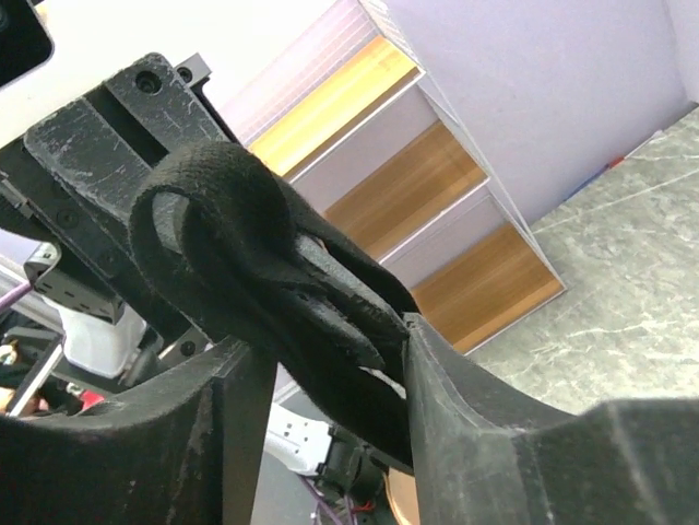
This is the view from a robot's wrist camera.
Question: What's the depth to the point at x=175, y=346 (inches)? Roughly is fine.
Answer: 7

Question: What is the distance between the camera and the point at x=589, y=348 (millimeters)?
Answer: 631

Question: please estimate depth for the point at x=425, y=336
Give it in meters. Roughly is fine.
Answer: 0.12

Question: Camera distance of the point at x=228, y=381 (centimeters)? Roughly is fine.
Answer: 9

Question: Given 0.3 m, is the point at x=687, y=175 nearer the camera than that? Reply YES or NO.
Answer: NO

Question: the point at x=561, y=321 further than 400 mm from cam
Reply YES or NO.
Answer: YES

